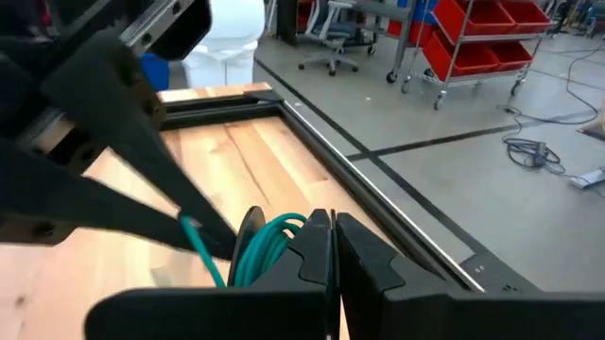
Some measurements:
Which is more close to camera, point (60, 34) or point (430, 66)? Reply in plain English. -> Point (60, 34) and point (430, 66) differ in depth, and the closer of them is point (60, 34).
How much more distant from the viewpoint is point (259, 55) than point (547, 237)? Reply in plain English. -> Measured from the camera, point (259, 55) sits behind point (547, 237) by 237 centimetres.
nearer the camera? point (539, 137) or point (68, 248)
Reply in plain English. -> Between point (539, 137) and point (68, 248), the one more in the foreground is point (68, 248).
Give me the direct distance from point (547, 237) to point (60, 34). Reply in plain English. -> Going straight from point (547, 237) to point (60, 34) covers 186 centimetres.
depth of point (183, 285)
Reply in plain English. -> Point (183, 285) is at a depth of 26 centimetres.
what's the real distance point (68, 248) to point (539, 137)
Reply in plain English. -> As the crow flies, point (68, 248) to point (539, 137) is 293 centimetres.
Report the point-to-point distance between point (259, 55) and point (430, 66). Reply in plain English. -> The distance separating point (259, 55) and point (430, 66) is roughly 206 centimetres.
